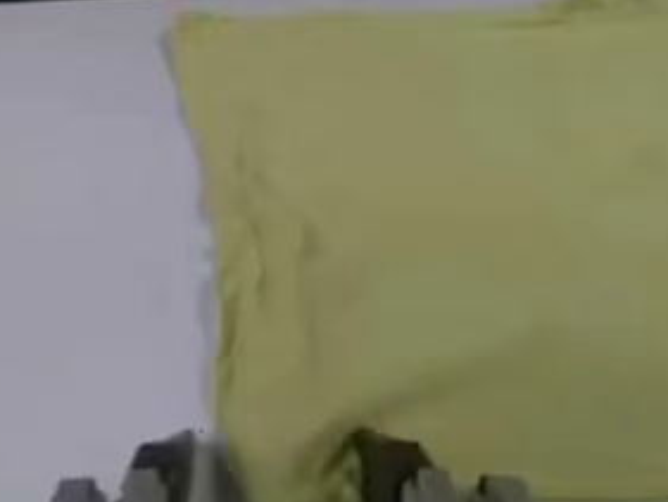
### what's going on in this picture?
a yellow-green piece of fabric is spread on a pale surface, with dark and grey gripper fingers at the bottom edge.

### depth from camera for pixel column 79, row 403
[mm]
250

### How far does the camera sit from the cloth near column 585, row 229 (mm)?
341

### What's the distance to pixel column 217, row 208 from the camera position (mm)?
344

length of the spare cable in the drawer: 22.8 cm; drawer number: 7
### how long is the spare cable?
the spare cable is 22.8 cm long.

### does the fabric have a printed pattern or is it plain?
plain, with some wrinkles

